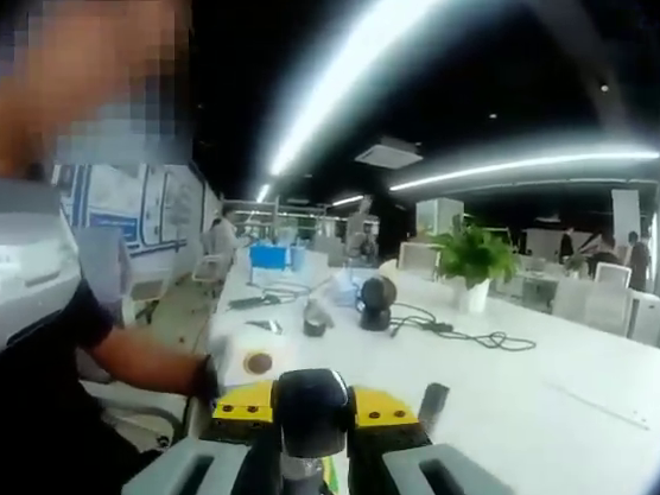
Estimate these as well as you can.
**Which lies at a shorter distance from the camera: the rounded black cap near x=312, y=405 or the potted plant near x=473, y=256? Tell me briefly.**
the rounded black cap

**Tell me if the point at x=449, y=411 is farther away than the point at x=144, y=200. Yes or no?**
No.

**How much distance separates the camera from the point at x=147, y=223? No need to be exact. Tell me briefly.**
The point at x=147, y=223 sits about 240 centimetres away.

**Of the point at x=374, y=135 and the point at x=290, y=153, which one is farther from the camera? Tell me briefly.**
It's the point at x=290, y=153.

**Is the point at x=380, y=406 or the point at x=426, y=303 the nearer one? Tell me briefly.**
The point at x=380, y=406, I think.

